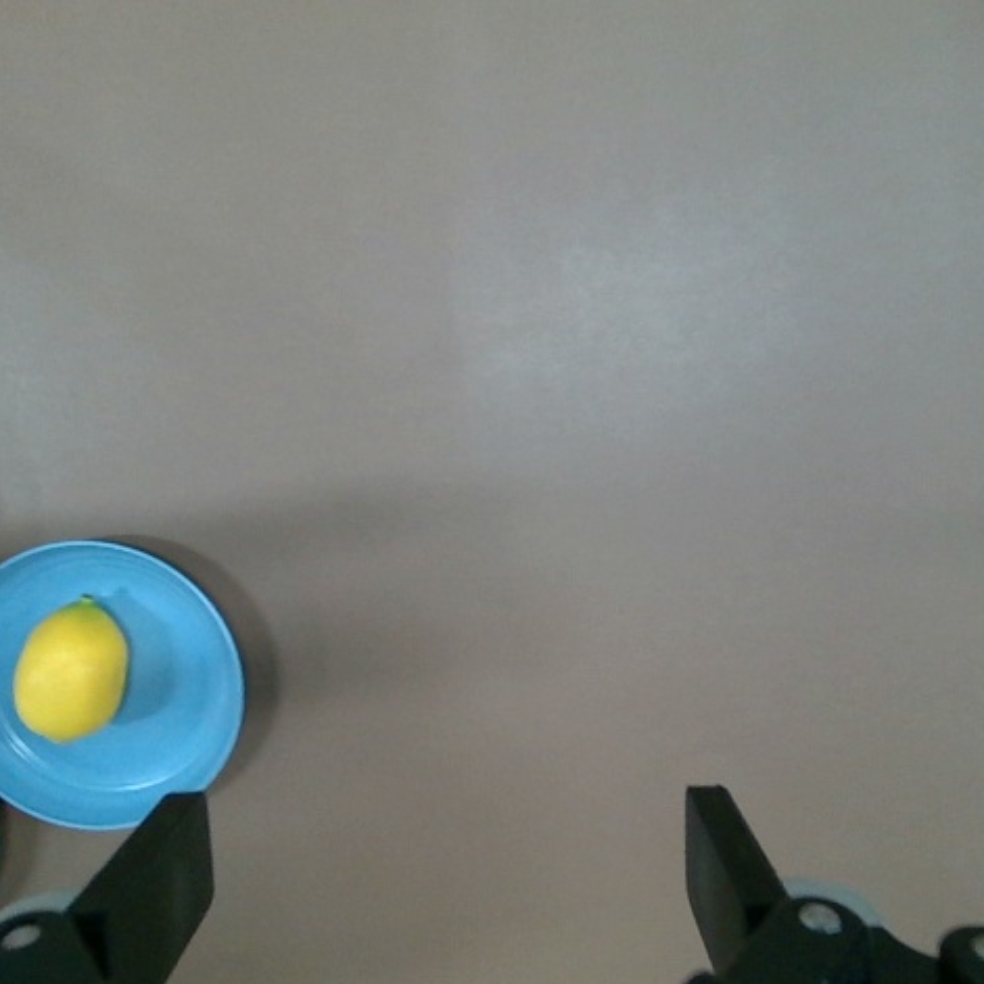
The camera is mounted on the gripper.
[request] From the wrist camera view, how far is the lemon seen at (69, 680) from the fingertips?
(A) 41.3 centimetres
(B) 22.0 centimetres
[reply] A
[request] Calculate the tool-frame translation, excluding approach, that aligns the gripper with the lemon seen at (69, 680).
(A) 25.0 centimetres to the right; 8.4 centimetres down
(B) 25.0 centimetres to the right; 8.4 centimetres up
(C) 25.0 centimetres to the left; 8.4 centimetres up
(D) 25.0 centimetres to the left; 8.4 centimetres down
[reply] D
